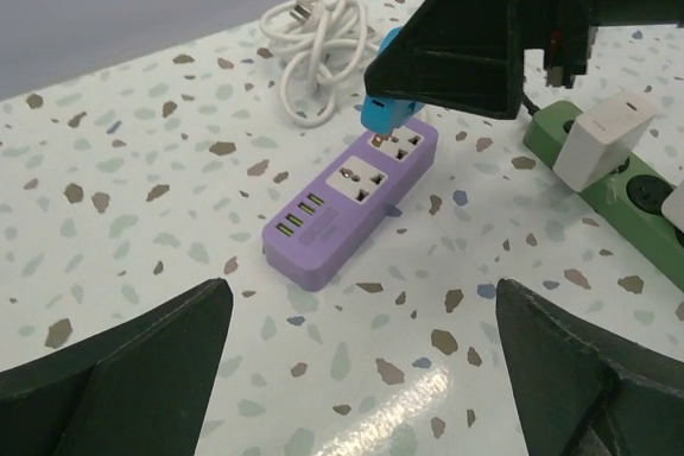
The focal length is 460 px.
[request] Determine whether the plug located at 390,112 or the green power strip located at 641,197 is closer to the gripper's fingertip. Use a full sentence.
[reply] When the plug located at 390,112 and the green power strip located at 641,197 are compared by distance to the fingertips, the closer is the plug.
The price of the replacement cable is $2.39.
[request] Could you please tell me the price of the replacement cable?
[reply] $2.39
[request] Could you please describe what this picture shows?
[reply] A gripper with dark fingers is over a white speckled surface holding a purple power strip with USB ports, a green power strip with white adapters, a blue object and a coiled white cable.
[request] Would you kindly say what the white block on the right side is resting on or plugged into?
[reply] The white block is on the green power strip.
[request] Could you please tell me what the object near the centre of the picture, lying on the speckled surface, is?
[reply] A purple power strip
